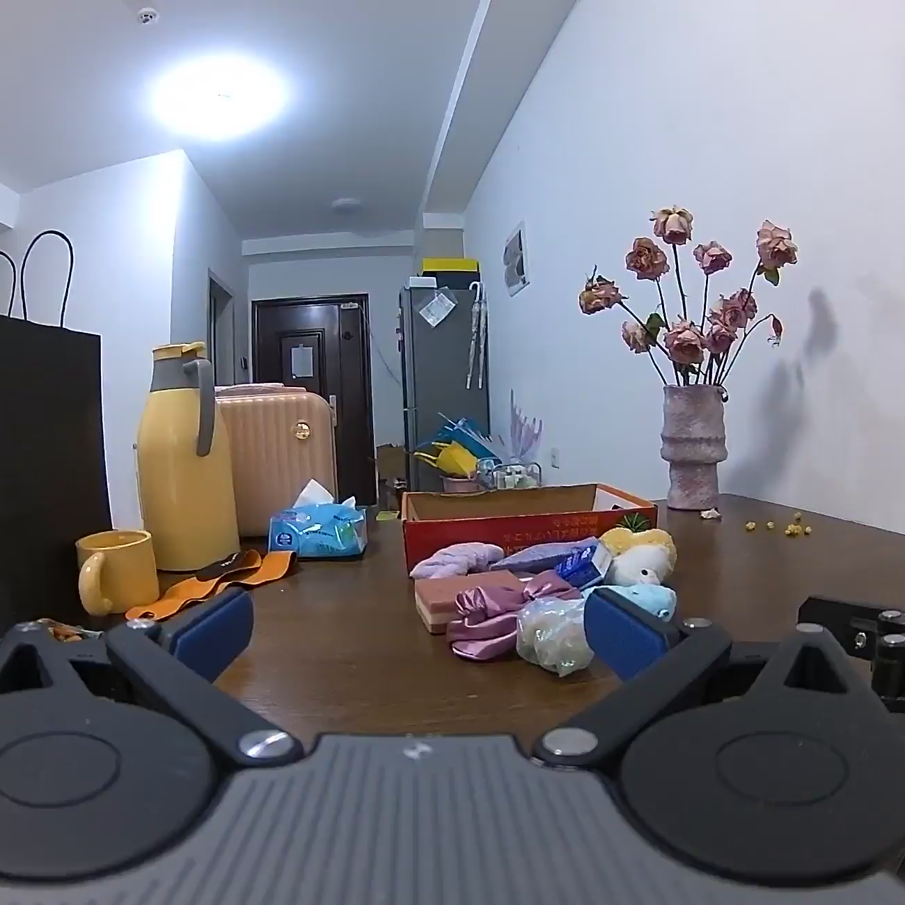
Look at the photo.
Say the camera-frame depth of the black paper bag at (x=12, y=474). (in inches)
Estimated at 15.8 in.
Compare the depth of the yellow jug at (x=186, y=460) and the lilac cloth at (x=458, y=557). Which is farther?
I think the yellow jug.
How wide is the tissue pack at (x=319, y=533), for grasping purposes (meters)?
It's about 0.080 m across.
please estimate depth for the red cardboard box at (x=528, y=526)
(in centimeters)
It's about 62.7 cm away.
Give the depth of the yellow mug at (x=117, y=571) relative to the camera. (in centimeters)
I'd say 49.0 cm.
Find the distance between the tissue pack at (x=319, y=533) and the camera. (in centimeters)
It's 71.7 cm away.
